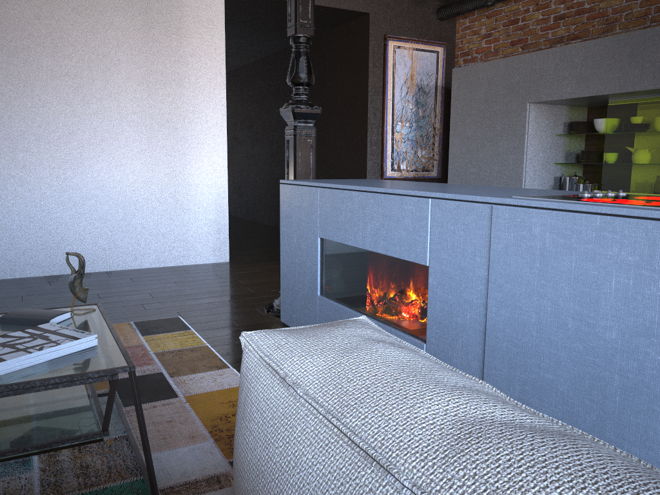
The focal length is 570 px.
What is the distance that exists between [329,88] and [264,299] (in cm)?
344

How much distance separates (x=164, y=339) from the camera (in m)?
3.01

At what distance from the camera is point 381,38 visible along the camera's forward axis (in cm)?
583

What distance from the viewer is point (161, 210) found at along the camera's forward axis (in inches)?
198

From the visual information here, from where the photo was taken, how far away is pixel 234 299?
3.94 m

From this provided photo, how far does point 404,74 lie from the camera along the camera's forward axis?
5.96 m

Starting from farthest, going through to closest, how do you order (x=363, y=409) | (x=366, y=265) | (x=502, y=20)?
1. (x=502, y=20)
2. (x=366, y=265)
3. (x=363, y=409)

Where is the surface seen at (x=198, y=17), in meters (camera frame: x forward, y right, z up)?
(4.95, -1.14, 2.02)

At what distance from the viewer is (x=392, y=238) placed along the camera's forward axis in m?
2.28

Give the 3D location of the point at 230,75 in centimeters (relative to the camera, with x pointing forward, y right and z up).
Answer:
(954, -166, 294)

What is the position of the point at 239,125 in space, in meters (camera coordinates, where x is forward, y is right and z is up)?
(9.30, -1.47, 2.05)

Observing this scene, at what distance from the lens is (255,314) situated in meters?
3.55

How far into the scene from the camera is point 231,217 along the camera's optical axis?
9.55 meters

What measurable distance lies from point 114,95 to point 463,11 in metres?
3.50

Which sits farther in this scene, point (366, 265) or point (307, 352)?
point (366, 265)

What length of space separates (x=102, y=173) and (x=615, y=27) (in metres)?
4.36

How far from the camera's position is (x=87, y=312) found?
203 centimetres

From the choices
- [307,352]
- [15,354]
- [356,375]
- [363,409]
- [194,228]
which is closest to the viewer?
[363,409]

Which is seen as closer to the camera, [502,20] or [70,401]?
[70,401]

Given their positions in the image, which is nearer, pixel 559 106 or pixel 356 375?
pixel 356 375

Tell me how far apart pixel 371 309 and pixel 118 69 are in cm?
341

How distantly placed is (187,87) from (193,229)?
4.11 ft

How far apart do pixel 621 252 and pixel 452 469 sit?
105cm
